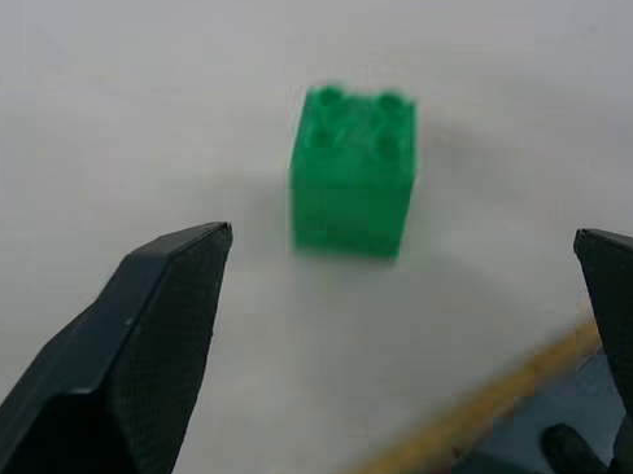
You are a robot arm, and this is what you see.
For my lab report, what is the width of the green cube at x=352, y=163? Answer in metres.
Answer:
Approximately 0.031 metres
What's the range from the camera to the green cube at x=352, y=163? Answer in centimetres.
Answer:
Approximately 12.6 centimetres
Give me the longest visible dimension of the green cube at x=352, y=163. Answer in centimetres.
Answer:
Approximately 4.3 centimetres
